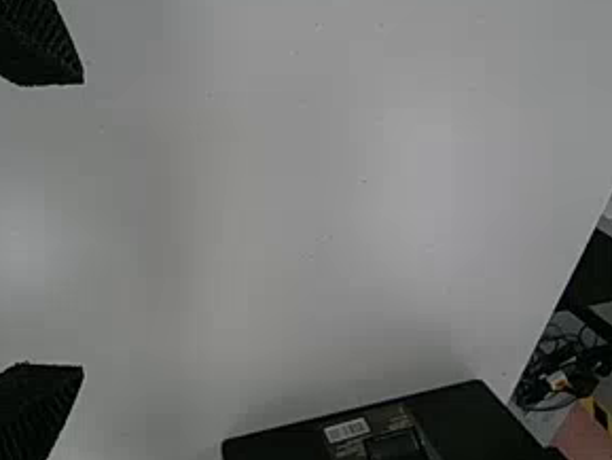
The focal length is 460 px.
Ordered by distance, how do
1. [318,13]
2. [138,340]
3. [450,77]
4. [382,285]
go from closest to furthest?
[318,13], [450,77], [138,340], [382,285]

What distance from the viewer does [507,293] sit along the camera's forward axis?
1.706 feet

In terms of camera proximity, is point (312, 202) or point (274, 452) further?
point (274, 452)

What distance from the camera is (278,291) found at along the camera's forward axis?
0.402m

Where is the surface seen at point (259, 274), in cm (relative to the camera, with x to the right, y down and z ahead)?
(-4.0, 3.7, 38.4)

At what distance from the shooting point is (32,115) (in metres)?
0.256

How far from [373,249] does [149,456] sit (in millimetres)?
315

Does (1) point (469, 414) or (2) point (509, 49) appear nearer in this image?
(2) point (509, 49)

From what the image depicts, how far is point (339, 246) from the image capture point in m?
0.399

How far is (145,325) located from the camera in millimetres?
370

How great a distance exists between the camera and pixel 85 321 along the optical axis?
0.347 metres

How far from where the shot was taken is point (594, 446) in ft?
9.746

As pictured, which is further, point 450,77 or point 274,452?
point 274,452

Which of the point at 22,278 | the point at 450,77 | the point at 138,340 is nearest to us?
the point at 22,278

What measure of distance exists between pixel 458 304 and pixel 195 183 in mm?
317

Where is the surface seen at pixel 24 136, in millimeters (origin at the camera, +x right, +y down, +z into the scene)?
(-171, -57, 261)

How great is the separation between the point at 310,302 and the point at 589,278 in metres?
1.943

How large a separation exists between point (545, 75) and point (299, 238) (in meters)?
0.231

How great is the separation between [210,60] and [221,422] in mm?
364

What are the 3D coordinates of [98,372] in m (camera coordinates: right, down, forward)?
(-0.179, 0.123, 0.379)

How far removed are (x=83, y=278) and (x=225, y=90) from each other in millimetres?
174

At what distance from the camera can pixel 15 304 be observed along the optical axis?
31.7 cm

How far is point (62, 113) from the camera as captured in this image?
26.2 centimetres
